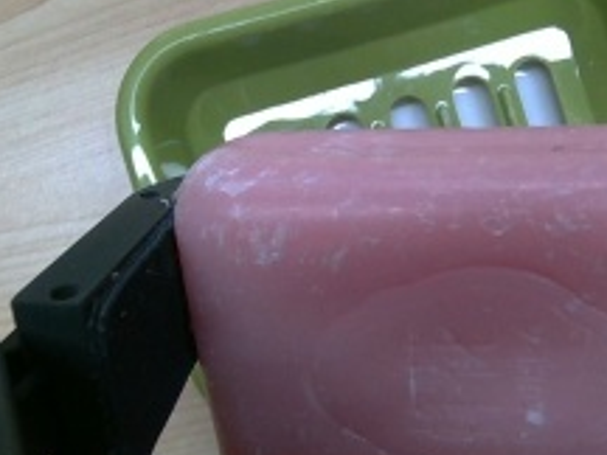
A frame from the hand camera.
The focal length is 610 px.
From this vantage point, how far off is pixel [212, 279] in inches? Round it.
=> 3 inches
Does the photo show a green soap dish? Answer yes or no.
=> Yes
